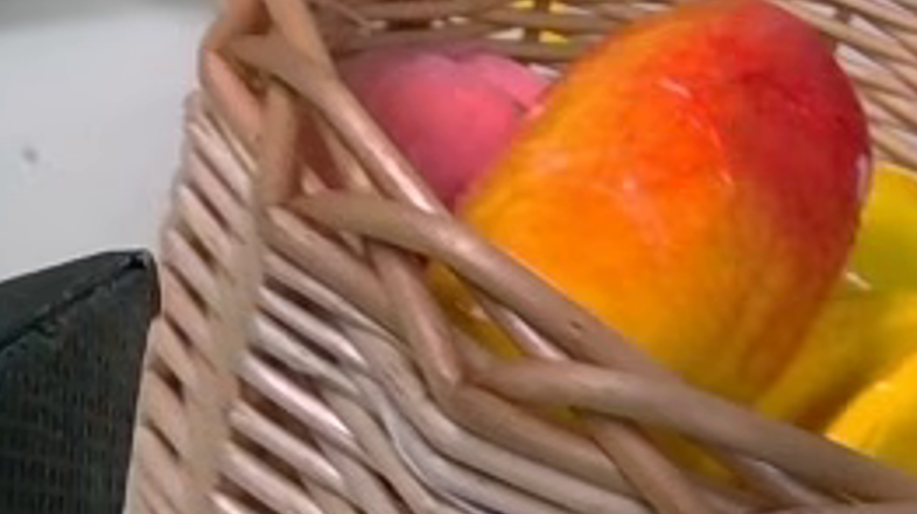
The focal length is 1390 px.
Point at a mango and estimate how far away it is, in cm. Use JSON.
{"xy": [666, 180], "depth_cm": 18.2}
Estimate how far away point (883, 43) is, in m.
0.302
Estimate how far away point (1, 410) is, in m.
0.072
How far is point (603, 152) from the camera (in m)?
0.185
